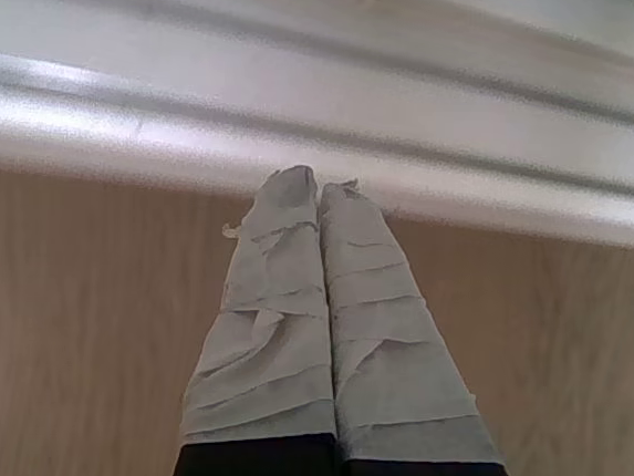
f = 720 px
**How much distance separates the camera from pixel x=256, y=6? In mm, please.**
Roughly 320 mm

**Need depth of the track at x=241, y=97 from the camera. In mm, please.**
Roughly 327 mm

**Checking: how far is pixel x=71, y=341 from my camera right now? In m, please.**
Roughly 0.381 m

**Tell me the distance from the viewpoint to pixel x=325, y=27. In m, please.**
Roughly 0.338 m

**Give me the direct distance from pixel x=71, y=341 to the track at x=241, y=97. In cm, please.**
Roughly 16.4 cm

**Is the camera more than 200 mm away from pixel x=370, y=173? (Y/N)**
Y

